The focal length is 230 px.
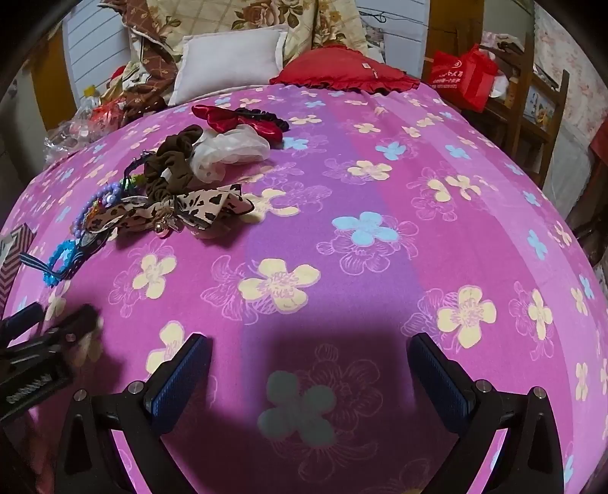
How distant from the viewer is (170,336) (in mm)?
115

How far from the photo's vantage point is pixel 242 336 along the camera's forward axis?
117 mm

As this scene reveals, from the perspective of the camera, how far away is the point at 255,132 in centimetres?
19.9

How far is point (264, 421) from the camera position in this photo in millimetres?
92

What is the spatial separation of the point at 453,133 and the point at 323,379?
431 mm

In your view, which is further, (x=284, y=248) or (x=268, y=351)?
(x=284, y=248)

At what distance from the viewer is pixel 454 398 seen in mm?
61

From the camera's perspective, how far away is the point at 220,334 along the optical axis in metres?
0.118

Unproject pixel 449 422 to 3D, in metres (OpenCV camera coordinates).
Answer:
(0.053, 0.056, 0.060)

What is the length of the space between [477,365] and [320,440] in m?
0.096

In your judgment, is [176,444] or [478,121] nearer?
[176,444]

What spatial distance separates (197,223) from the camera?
129 millimetres

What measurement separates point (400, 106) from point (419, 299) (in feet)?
1.374

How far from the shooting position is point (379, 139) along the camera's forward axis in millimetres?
251

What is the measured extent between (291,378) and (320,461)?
1.77 inches

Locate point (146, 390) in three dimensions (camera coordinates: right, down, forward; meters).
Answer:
(-0.057, 0.043, 0.061)

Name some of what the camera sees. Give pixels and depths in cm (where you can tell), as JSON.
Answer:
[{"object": "red bow", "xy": [236, 118], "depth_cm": 19.6}, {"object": "white pillow", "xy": [227, 64]}, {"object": "white scrunchie", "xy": [232, 152], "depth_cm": 17.0}, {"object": "red cushion", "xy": [342, 72], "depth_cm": 41.9}, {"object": "red bag", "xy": [463, 76]}]
